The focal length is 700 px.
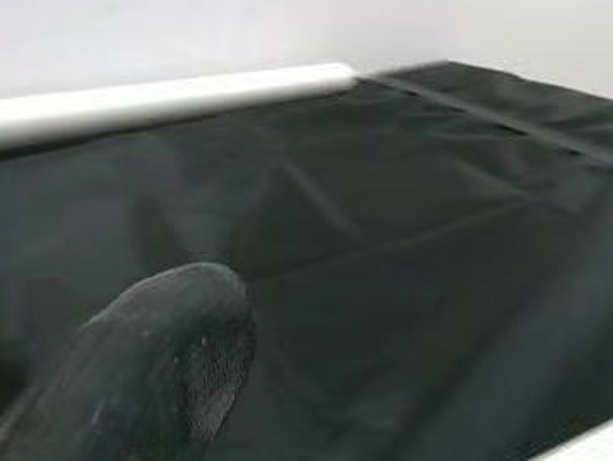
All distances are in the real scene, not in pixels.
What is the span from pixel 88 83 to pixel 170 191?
18.9 cm

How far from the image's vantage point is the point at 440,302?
0.917 feet

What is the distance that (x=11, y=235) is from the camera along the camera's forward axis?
37.7 cm

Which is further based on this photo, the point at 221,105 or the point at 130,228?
the point at 221,105

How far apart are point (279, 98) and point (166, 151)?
0.13 m

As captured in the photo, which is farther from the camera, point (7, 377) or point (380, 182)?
point (380, 182)

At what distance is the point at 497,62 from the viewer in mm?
703

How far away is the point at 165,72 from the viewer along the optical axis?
0.58 meters

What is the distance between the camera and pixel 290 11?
60.0 cm

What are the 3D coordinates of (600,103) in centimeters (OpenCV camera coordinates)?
(22.7, -9.9, 52.0)

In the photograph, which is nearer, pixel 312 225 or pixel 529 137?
pixel 312 225

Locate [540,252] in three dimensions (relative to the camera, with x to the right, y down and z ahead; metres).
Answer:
(0.107, 0.010, 0.311)

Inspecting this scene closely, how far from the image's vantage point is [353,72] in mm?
606

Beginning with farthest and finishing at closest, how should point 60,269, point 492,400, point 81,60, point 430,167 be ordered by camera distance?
point 81,60 > point 430,167 > point 60,269 > point 492,400

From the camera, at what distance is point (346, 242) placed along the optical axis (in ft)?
1.11

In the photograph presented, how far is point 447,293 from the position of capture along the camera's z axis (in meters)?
0.29

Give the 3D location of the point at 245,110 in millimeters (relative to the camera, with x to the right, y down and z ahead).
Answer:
(-47, -95, 570)

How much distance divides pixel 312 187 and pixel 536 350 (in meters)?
0.19

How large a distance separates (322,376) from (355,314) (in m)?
0.04

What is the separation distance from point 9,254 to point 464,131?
0.29m

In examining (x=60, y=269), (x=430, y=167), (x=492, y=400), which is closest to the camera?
(x=492, y=400)

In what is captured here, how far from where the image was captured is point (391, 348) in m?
0.25

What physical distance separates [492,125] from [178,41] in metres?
0.26
